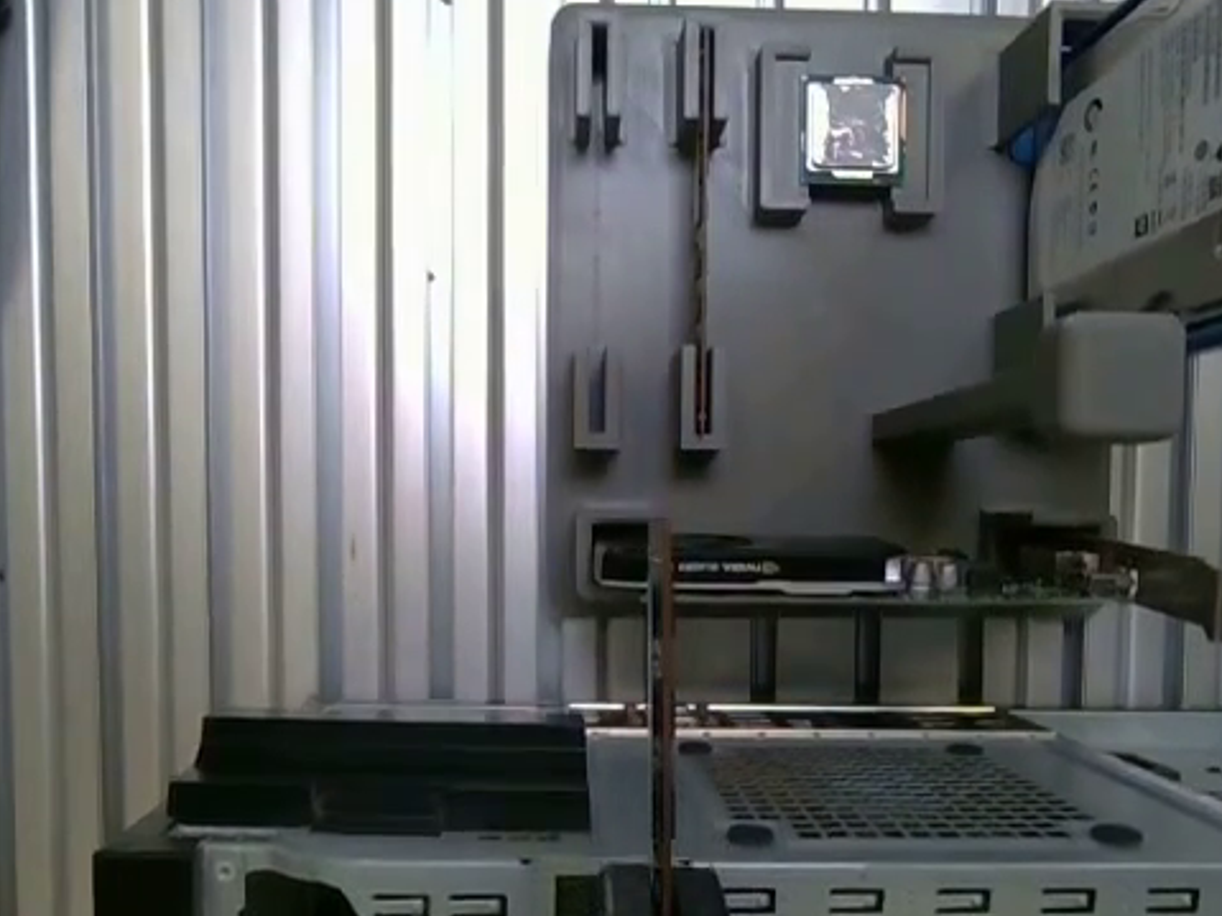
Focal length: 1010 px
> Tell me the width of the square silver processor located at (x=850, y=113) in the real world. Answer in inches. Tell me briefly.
My estimate is 1.3 in.
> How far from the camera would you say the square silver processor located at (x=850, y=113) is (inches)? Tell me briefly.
It's roughly 13.4 in from the lens.
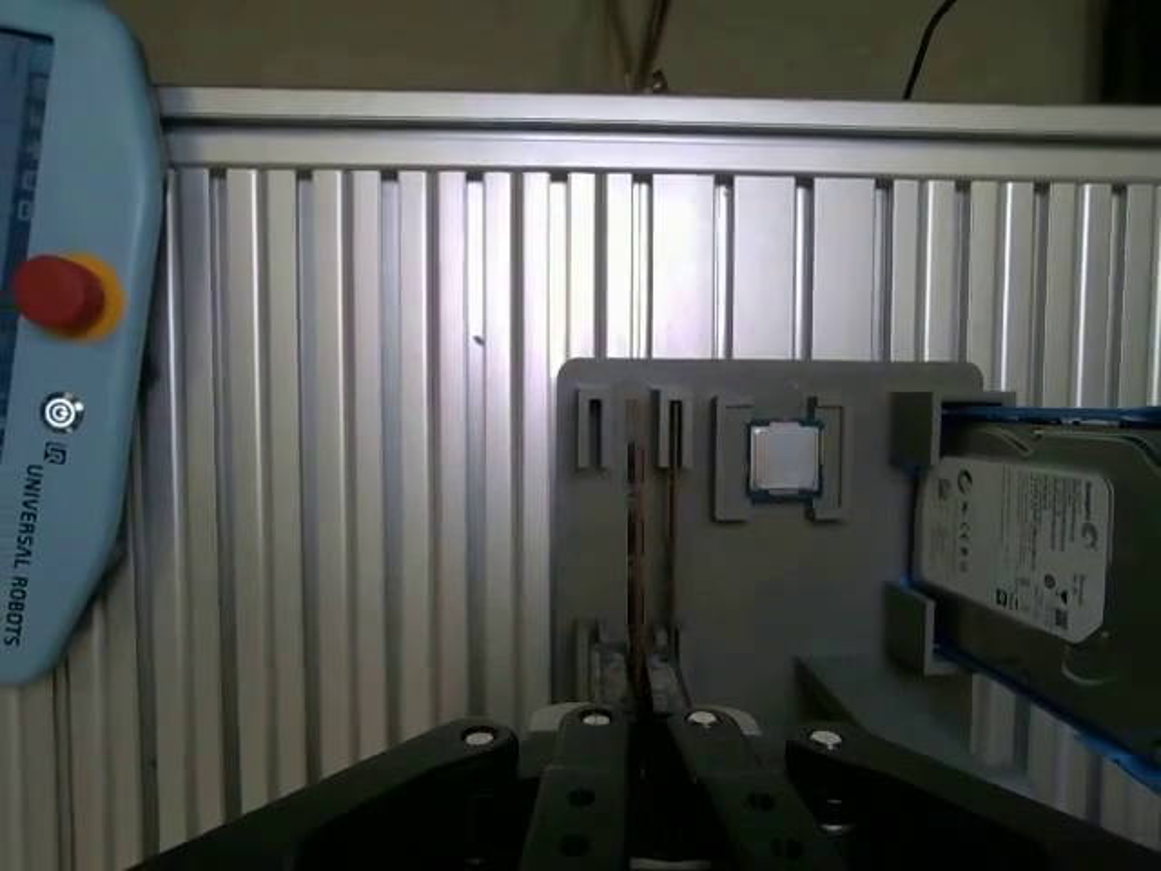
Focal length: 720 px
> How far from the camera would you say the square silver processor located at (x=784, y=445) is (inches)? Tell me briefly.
It's roughly 12.9 in from the lens.
